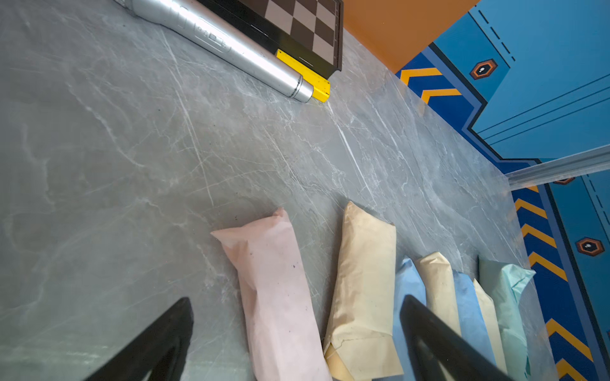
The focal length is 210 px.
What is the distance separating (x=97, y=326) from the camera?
147mm

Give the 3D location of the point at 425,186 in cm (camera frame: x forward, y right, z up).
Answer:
(41.9, 25.0, 0.1)

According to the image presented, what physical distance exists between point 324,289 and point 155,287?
165mm

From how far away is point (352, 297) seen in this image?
0.725 feet

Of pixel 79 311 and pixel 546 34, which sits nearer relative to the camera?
pixel 79 311

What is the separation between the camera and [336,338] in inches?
8.05

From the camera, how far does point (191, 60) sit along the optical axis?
238mm

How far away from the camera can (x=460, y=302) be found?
0.997 ft

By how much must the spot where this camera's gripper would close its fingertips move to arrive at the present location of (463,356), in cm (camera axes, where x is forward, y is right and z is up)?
(-3.3, 4.9, 0.4)

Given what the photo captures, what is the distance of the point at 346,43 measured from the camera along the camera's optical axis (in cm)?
41.9

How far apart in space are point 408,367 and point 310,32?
0.415 meters

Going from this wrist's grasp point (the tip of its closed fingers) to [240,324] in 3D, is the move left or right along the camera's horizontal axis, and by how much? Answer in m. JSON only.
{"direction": "left", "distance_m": 0.052}

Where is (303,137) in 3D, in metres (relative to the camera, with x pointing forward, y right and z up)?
(0.292, 0.007, 0.064)

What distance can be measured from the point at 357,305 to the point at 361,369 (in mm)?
50

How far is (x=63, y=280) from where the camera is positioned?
144 mm

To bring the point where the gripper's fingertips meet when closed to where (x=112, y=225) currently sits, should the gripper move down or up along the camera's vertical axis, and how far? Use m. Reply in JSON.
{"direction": "up", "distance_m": 0.023}

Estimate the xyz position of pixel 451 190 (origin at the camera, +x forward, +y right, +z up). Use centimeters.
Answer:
(47.4, 34.1, -0.7)

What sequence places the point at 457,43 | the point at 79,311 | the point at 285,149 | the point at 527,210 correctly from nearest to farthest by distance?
the point at 79,311, the point at 285,149, the point at 457,43, the point at 527,210

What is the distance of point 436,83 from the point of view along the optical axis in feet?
1.709

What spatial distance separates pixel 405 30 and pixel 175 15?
1.430 ft

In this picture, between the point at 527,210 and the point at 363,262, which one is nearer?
the point at 363,262

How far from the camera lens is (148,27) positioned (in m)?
0.223

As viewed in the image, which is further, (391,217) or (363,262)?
(391,217)

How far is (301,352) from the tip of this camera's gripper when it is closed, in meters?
0.100

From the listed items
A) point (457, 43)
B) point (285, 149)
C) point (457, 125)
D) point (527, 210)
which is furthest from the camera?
point (527, 210)

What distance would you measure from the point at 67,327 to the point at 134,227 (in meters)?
0.068

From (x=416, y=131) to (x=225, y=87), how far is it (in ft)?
1.332
